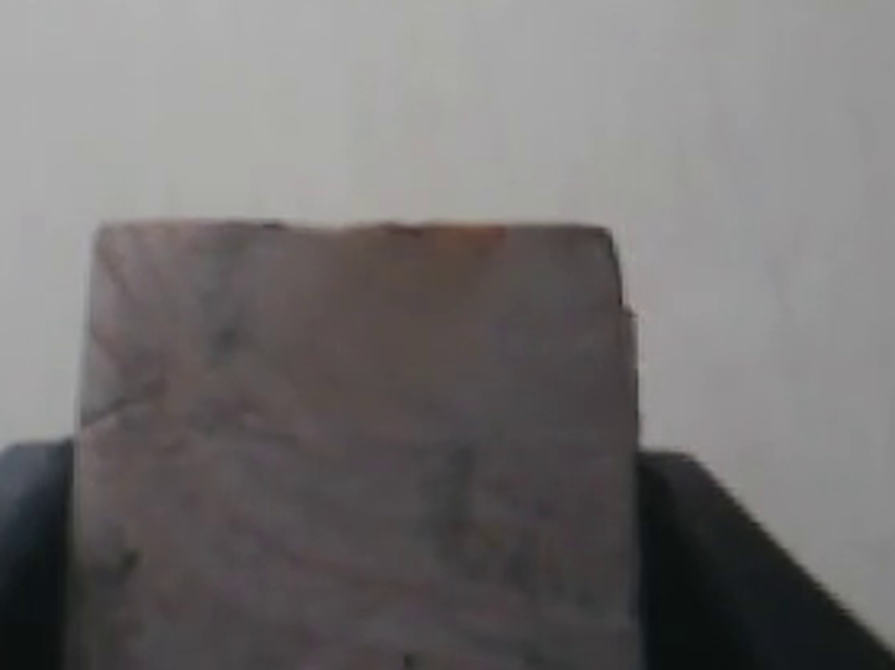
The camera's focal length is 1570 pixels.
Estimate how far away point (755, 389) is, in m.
0.341
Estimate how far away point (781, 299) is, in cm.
34.9
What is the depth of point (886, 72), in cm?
36.9
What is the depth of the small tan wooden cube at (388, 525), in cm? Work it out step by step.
Actual size ~ 3.6 cm
Edge pixels: (73, 522), (632, 528)
Size in pixels = sqrt((632 - 73)**2 + (528 - 522)**2) = 559 px
Depth = focal length * actual size / size in pixels = 1570 * 3.6 / 559 = 10.1 cm
